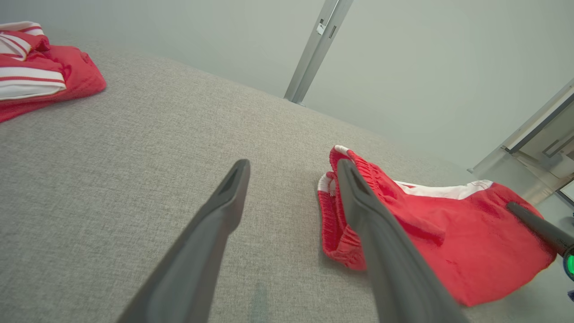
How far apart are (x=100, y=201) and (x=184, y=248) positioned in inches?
5.47

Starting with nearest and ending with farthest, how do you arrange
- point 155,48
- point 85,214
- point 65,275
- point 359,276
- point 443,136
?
point 65,275 → point 85,214 → point 359,276 → point 155,48 → point 443,136

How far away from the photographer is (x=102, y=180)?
16.4cm

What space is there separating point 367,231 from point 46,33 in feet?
1.567

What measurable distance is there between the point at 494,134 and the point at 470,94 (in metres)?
0.283

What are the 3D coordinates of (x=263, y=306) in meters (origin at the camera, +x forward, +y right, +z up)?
(0.149, -0.016, -0.106)

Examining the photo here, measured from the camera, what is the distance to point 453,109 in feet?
2.750

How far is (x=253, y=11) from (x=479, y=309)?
0.731m

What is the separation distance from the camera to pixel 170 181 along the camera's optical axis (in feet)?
0.610

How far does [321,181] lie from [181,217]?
0.483ft

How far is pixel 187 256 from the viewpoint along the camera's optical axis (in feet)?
0.197

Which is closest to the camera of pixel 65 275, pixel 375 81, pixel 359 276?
pixel 65 275

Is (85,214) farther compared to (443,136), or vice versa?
(443,136)

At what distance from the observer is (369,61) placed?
711mm

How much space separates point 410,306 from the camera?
54 mm

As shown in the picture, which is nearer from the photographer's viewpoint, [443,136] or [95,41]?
[95,41]

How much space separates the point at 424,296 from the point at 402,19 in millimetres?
796

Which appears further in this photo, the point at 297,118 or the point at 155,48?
the point at 155,48

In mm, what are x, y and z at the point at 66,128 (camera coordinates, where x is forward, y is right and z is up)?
(183, -191, 22)

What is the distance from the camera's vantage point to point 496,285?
220 mm

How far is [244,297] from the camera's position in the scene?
5.85 inches

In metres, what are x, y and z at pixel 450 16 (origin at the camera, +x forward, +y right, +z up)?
(0.643, 0.498, 0.419)

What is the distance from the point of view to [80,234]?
134 mm
